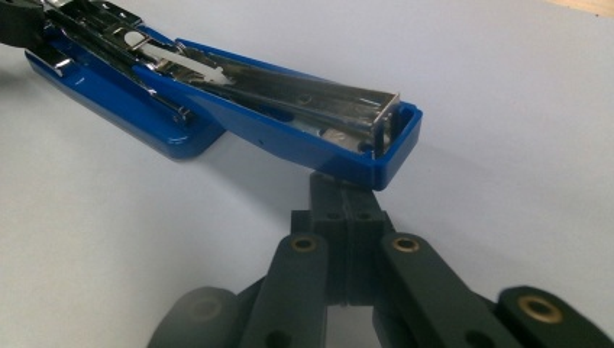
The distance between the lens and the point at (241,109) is 9 centimeters.
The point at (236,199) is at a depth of 13 centimeters.
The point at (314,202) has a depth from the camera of 8 centimeters.
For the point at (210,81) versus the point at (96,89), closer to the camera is the point at (210,81).
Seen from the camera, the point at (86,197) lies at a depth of 13 centimeters.
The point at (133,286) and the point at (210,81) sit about 8 centimeters from each other.
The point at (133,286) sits 11 centimeters from the camera.
